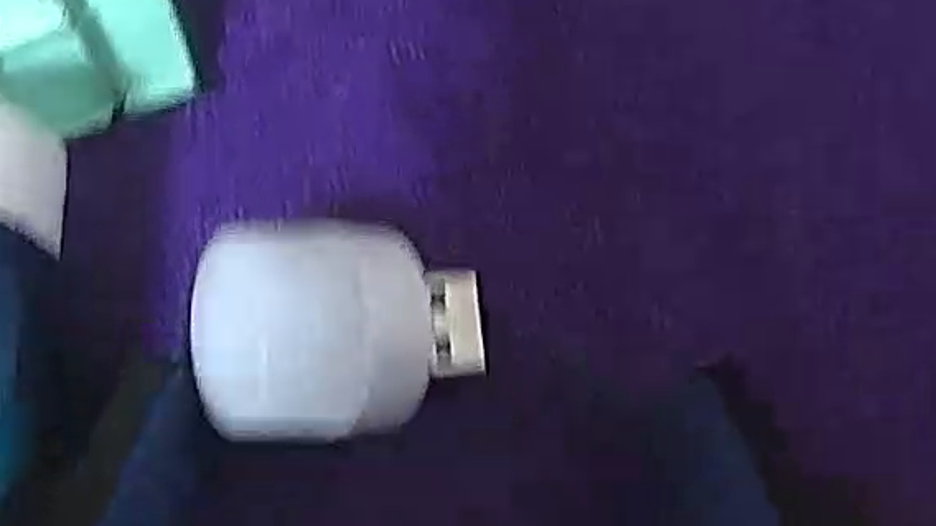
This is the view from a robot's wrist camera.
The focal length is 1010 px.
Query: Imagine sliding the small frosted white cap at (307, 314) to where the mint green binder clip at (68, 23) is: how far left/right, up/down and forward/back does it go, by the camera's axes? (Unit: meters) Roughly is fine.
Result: Left 0.04 meters; up 0.03 meters; forward 0.02 meters.
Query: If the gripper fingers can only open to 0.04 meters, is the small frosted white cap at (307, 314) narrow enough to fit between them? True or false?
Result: True.
